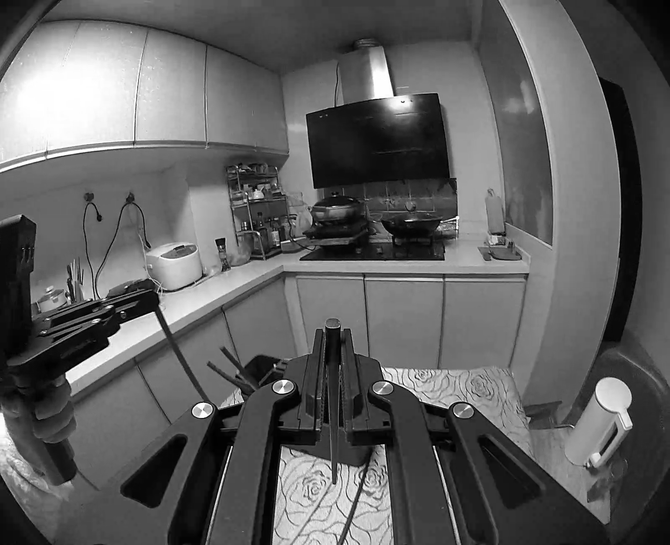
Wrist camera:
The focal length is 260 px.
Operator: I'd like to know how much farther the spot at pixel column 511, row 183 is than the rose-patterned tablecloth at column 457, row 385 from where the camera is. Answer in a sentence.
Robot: The distance from the camera to the spot at pixel column 511, row 183 exceeds that to the rose-patterned tablecloth at column 457, row 385 by 56.9 cm.
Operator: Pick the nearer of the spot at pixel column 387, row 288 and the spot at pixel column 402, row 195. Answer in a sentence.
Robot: In the depth comparison of the spot at pixel column 387, row 288 and the spot at pixel column 402, row 195, the closer one is the spot at pixel column 387, row 288.
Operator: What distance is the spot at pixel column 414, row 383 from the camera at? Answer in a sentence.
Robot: Looking through the camera, the spot at pixel column 414, row 383 is about 52.5 cm away.
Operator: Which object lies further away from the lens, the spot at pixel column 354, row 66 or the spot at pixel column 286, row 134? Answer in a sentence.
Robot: Looking at the spot at pixel column 354, row 66 and the spot at pixel column 286, row 134, the one further back is the spot at pixel column 286, row 134.
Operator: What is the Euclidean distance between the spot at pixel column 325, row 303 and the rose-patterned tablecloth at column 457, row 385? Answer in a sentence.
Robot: Taking depth into account, the spot at pixel column 325, row 303 and the rose-patterned tablecloth at column 457, row 385 are 87.7 cm apart.
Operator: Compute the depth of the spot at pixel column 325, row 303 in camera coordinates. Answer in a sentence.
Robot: The depth at the spot at pixel column 325, row 303 is 130.2 cm.
